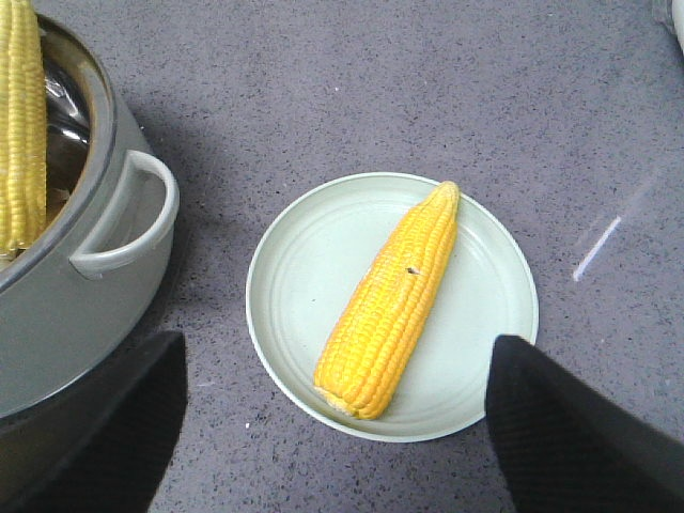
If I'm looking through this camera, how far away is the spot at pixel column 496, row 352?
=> Approx. 11.5 cm.
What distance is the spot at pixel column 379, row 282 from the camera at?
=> Approx. 33.7 cm.
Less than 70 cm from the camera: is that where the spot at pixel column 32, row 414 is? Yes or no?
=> Yes.
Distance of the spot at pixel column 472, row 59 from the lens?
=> Approx. 51.8 cm.
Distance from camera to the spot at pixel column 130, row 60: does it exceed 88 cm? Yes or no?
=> No.
